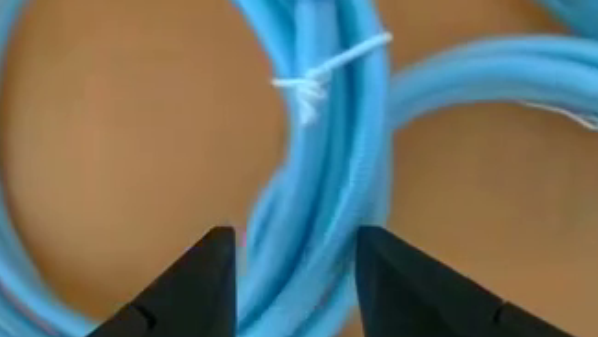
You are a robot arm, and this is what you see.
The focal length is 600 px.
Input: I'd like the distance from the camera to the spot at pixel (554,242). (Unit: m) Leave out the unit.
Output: 0.157
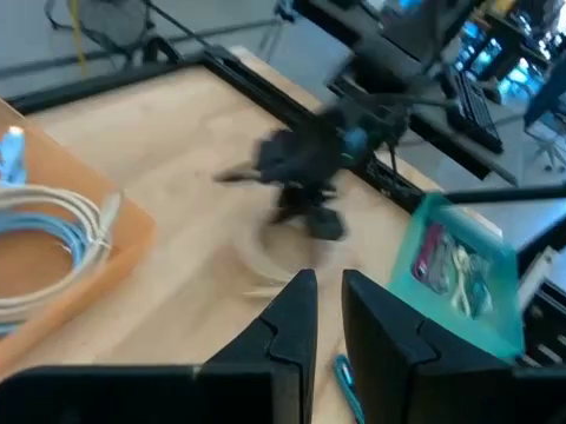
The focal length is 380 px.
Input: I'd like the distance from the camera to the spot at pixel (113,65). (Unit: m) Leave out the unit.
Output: 2.109
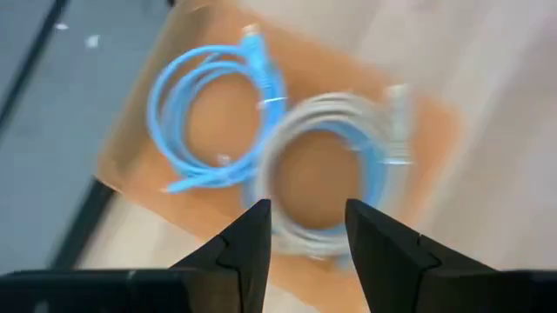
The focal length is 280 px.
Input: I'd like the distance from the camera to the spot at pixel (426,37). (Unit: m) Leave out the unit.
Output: 0.274
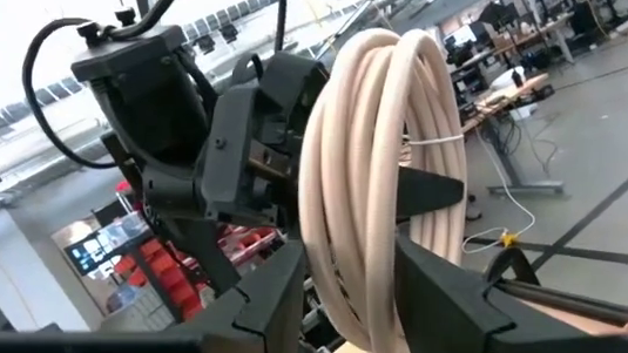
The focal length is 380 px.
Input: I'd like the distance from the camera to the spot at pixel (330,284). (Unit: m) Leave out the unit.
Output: 0.107
